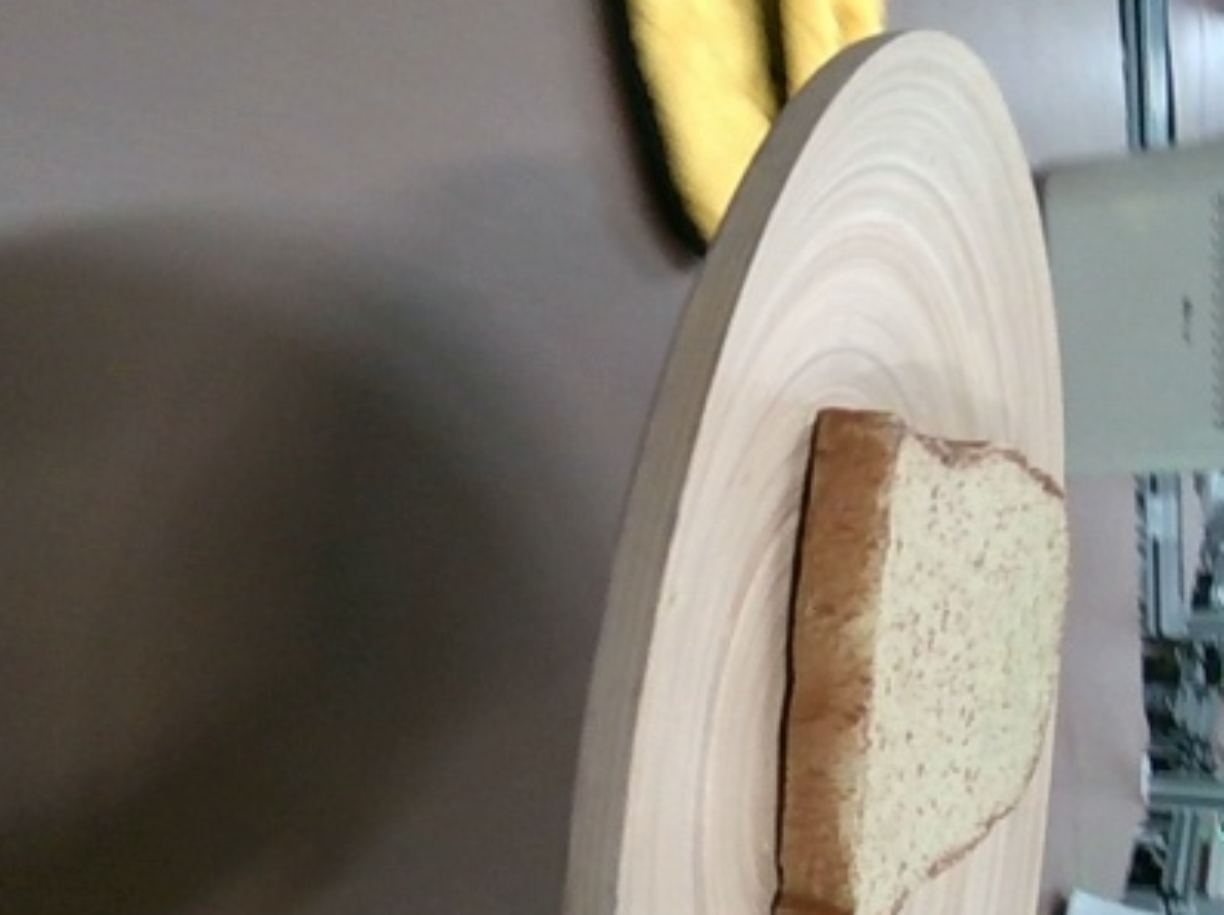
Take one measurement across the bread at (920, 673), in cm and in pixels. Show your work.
Actual span ≈ 10.6 cm
Edge pixels: (899, 912), (942, 440)
Apparent span = √((942 − 899)² + (912 − 440)²) = 474 px
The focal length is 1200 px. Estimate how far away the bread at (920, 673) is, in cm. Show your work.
Distance = focal length × actual span ÷ apparent span = 1200 × 10.6 ÷ 474 = 26.8 cm
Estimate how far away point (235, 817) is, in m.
0.247
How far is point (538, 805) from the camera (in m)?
0.346
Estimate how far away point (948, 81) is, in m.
0.233
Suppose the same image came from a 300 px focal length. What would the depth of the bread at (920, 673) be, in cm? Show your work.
Distance = focal length × actual span ÷ apparent span = 300 × 10.6 ÷ 474 = 6.7 cm
